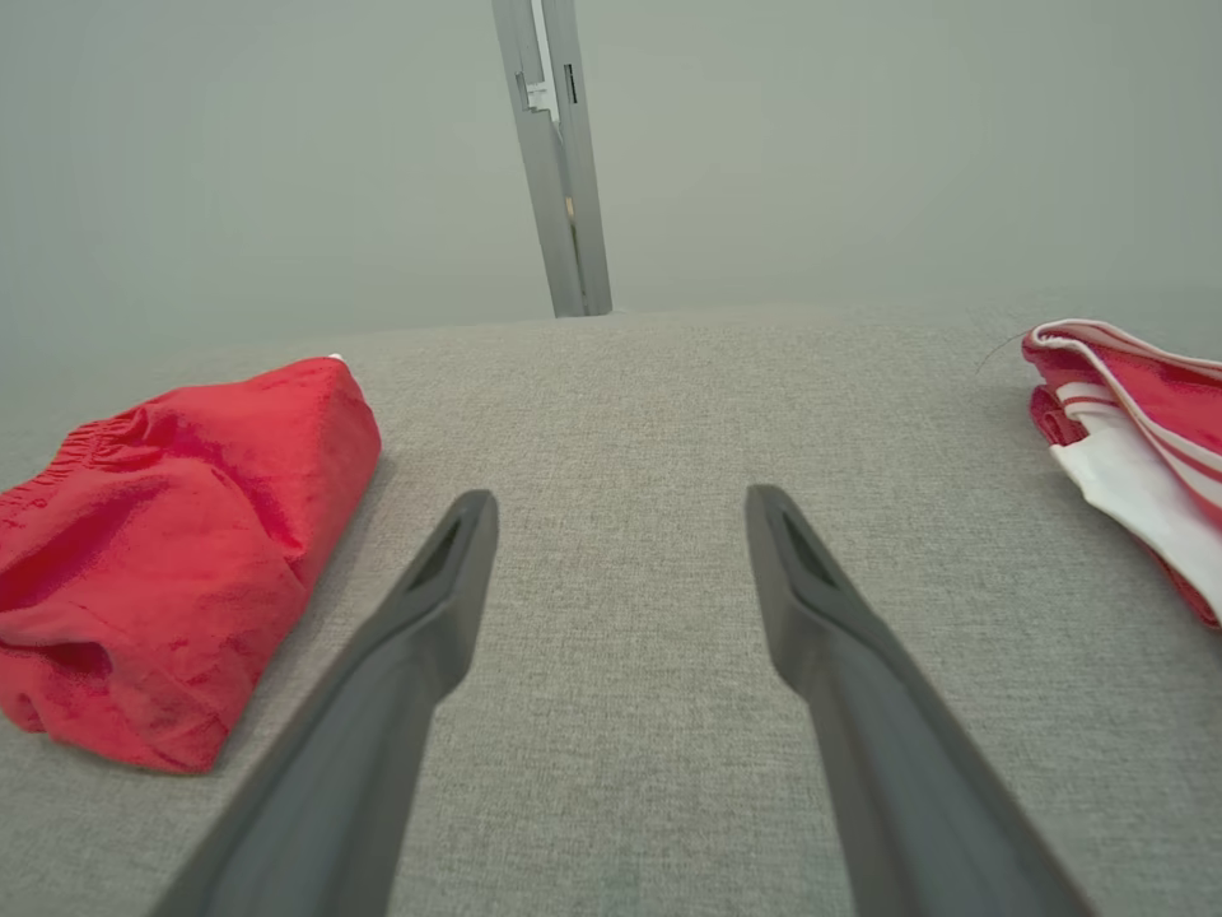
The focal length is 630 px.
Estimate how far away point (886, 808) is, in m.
0.061
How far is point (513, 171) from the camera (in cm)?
68.5
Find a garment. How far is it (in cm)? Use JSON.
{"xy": [154, 549], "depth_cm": 20.9}
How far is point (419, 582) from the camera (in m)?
0.087
